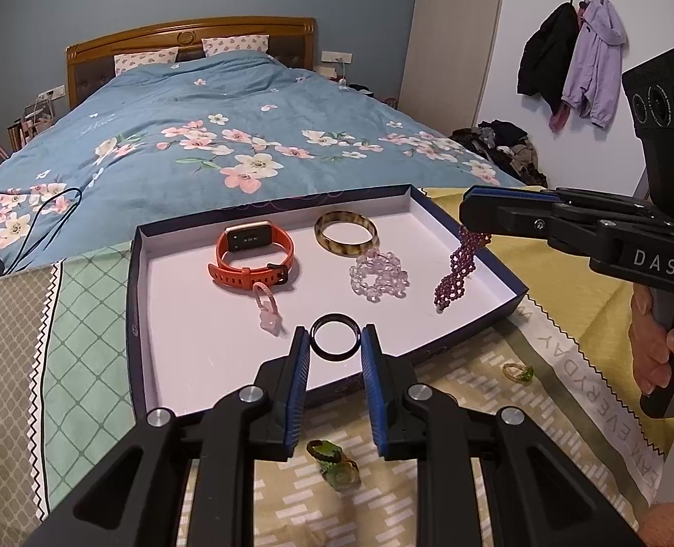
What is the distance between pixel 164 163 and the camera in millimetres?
468

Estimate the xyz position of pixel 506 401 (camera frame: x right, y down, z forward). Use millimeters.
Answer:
(123, 94, 186)

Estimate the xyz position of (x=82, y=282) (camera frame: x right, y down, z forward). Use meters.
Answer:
(-0.231, 0.012, 0.209)

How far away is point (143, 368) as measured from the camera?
0.158 m

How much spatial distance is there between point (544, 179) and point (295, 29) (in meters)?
1.887

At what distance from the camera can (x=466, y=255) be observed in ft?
0.502

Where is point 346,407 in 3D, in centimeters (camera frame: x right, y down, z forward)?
(0.6, 8.3, 17.8)

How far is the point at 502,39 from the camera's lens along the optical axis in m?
1.285

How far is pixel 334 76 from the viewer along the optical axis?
2.046m

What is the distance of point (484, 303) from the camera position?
10.11 inches

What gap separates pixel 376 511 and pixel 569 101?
169.5 cm

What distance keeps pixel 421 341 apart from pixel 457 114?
2180 millimetres

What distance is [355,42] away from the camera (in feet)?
6.247

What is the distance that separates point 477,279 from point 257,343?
211mm

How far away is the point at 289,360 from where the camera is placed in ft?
0.324

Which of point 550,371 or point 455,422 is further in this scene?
point 550,371

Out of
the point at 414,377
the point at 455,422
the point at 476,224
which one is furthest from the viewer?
the point at 476,224

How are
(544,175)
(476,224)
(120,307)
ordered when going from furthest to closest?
(544,175) > (120,307) > (476,224)

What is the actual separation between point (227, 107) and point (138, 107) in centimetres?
33.4

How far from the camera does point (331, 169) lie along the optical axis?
0.584 meters

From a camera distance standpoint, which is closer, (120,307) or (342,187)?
(120,307)

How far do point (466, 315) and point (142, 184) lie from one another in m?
0.502

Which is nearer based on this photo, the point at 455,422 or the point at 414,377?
the point at 455,422
